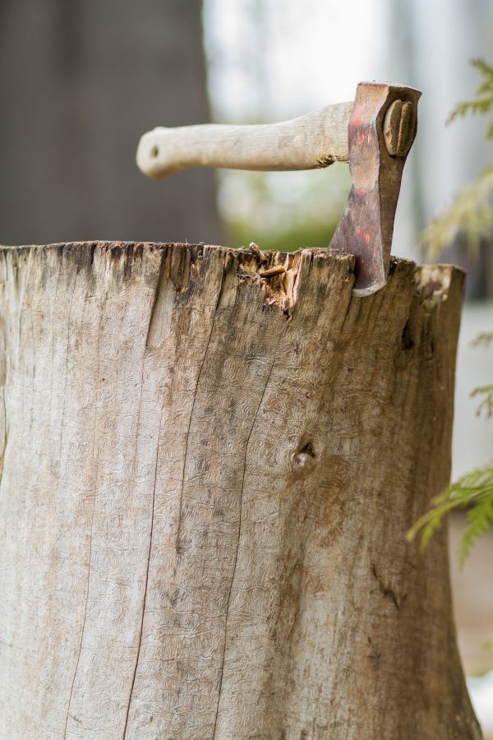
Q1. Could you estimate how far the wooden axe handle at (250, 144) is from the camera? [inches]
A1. Maybe 37.1 in.

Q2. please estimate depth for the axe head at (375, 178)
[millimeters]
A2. The camera is 801 mm from the axe head at (375, 178).

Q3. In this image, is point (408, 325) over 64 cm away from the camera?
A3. Yes.

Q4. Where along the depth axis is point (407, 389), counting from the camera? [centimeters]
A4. Roughly 90.3 cm from the viewpoint.

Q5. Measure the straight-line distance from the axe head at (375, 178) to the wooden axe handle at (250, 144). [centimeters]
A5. It comes to 17.5 cm.

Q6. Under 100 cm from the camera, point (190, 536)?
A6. Yes.

